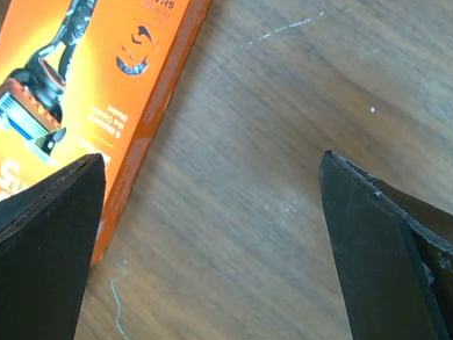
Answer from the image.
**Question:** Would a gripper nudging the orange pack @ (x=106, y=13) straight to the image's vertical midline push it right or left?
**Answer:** right

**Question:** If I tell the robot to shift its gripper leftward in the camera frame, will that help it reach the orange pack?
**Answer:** yes

